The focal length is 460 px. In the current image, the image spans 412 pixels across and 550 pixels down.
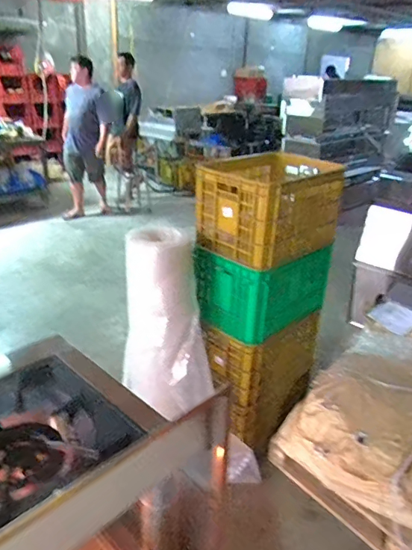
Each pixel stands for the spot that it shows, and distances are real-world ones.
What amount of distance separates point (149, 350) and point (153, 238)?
0.41 metres

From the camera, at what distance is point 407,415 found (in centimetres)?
157.4

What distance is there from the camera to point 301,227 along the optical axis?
176.4 cm

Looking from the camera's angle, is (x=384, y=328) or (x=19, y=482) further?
(x=384, y=328)

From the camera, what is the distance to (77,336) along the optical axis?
275.4 centimetres

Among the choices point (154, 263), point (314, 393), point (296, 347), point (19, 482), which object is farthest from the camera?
point (296, 347)

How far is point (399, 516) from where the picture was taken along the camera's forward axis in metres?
1.50

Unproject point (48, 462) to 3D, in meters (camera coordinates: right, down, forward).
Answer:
(-0.239, 0.283, 0.694)

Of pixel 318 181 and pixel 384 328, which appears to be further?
pixel 384 328

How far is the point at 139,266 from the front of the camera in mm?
1544

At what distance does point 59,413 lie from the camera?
752 mm

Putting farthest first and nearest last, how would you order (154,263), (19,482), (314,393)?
(314,393) → (154,263) → (19,482)

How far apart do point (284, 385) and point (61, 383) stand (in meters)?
1.32

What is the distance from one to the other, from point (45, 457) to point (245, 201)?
1022mm

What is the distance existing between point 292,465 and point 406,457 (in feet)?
1.77

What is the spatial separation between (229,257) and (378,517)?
3.356 ft

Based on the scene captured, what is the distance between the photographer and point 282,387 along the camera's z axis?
6.360ft

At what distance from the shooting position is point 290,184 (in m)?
1.70

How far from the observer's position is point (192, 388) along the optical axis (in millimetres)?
1685

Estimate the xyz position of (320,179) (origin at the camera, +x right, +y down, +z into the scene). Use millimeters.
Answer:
(417, -346, 1662)

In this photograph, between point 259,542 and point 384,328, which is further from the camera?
point 384,328

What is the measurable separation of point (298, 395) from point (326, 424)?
44.2cm

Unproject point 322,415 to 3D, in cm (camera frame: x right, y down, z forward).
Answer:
(38.9, 46.9, 153.4)
